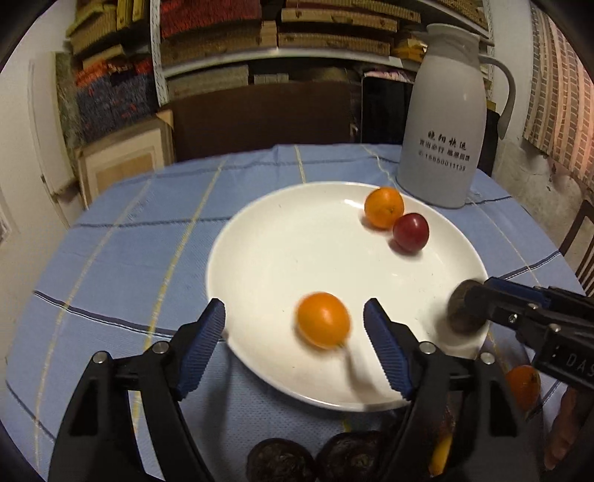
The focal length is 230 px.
The range offset of pixel <330, 214> beyond pixel <334, 248> is 1.4 in.
By my estimate, pixel <472, 156> is 9.6 in from the camera.
Pixel <149, 118> sits 30.8 in from the camera.
The range from the camera to pixel <273, 341> is 6.0 in.
Pixel <107, 264> has a depth from the camera of 8.9 in.
Pixel <472, 156> and pixel <198, 348> are 15.2 in apart.
